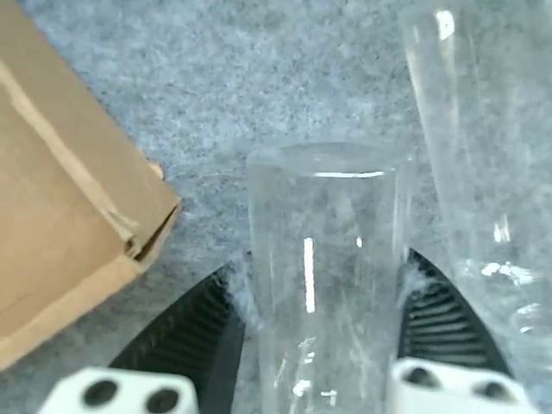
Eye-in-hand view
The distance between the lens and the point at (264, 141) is 0.11 m.
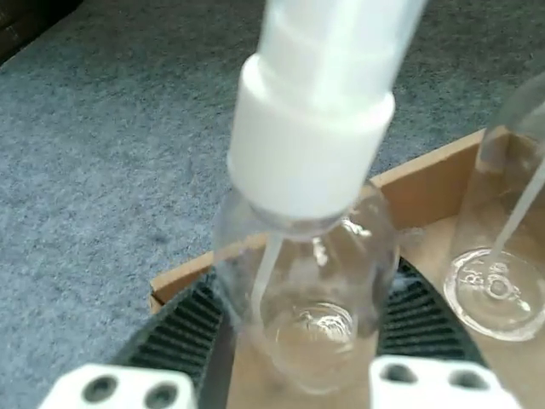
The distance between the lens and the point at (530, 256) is 0.16 m.
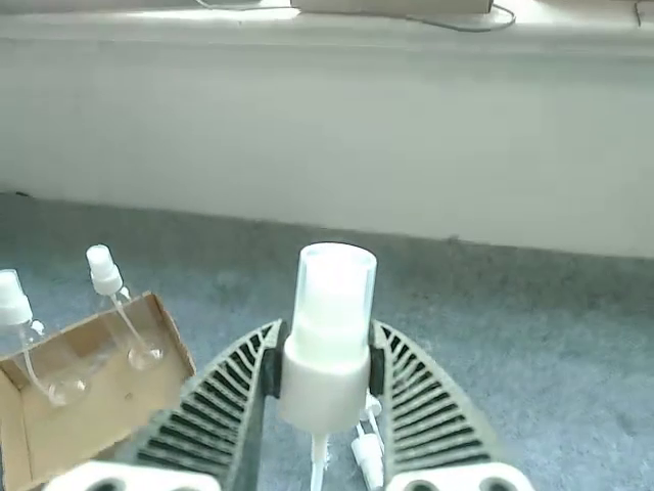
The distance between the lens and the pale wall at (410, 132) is 0.49 m.
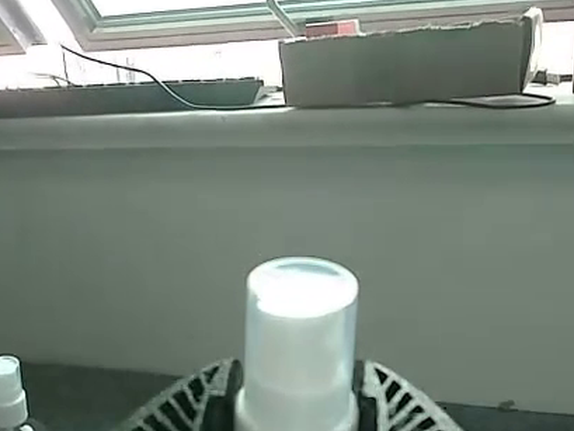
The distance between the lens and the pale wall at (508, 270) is 0.50 m.
